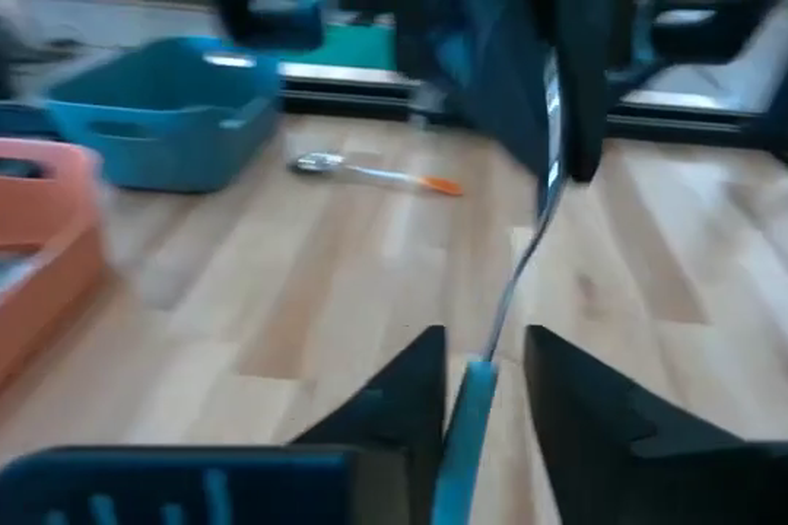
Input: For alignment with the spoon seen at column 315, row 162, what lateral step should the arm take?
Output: 0.139m left, approximately.
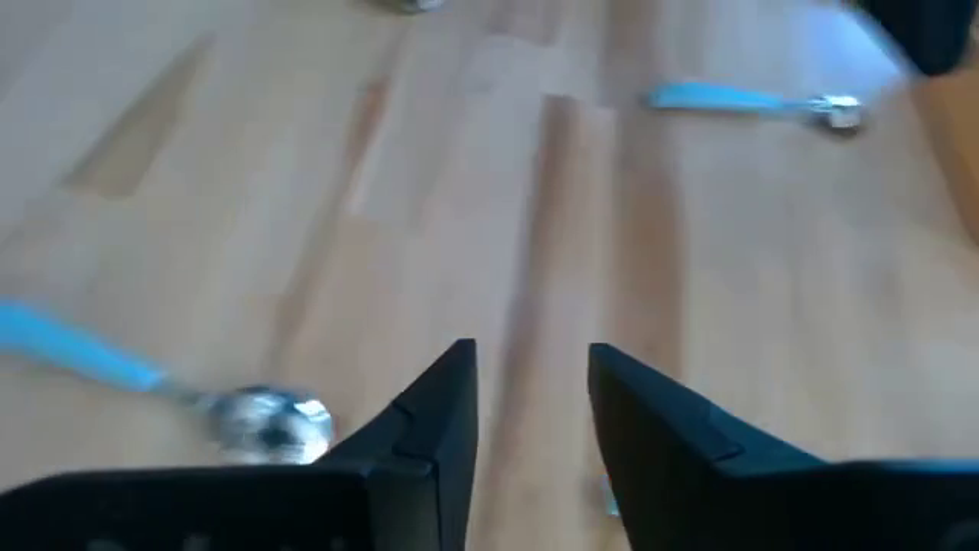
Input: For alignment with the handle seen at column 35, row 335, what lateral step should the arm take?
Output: 0.191m left, approximately.
